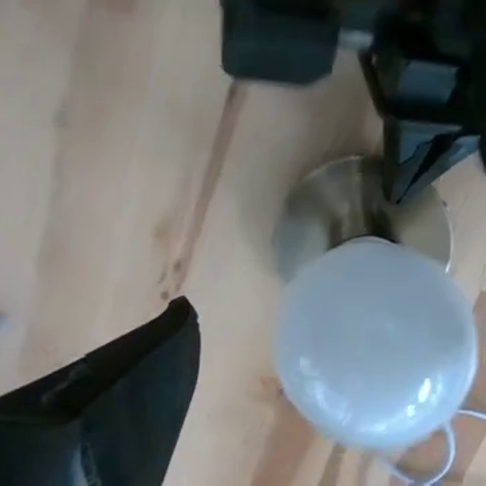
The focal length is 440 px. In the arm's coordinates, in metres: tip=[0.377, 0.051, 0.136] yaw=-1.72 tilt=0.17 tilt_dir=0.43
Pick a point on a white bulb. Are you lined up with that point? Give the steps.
White bulb: at (375, 335)
Where the gripper would land: (348, 310)
Gap right in the image ≈ 0.008 m
Gap up in the image ≈ -0.006 m
Image right, in the arm's axes = (cos(yaw), sin(yaw)) = (cos(-1.72), sin(-1.72)) = (-0.149, -0.989)
Image up, in the arm's axes = (-sin(yaw), cos(yaw)) = (0.989, -0.149)
Move = gap right × image right + gap up × image up = 0.008 × (-0.149, -0.989) + (-0.006) × (0.989, -0.149) = (-0.007, -0.007) m
Target = tip + move = (0.377, 0.051) + (-0.007, -0.007) = (0.370, 0.044) m
Distance to move = √((-0.007)² + (-0.007)²) = 0.010 m
Lined up (within 0.02 m)? 0.010 < 0.02, so yes
